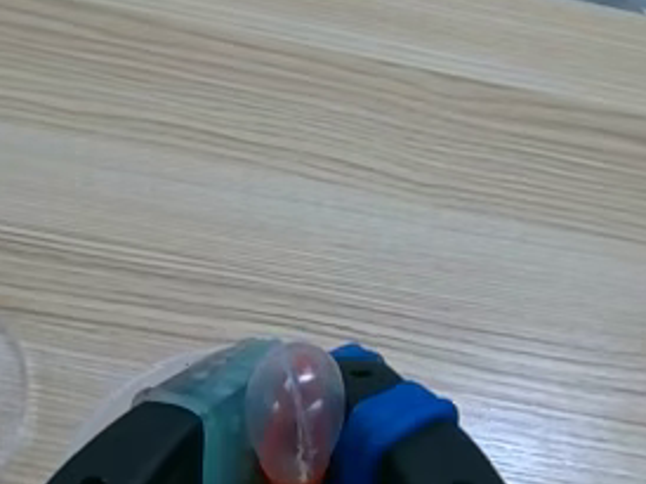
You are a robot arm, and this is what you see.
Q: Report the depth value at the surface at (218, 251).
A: About 34.3 centimeters.
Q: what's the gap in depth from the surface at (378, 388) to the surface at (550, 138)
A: About 29.0 centimeters.
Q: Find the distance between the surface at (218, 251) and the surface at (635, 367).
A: About 15.8 centimeters.
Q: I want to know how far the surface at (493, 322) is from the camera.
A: About 33.5 centimeters.
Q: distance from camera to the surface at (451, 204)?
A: About 37.0 centimeters.
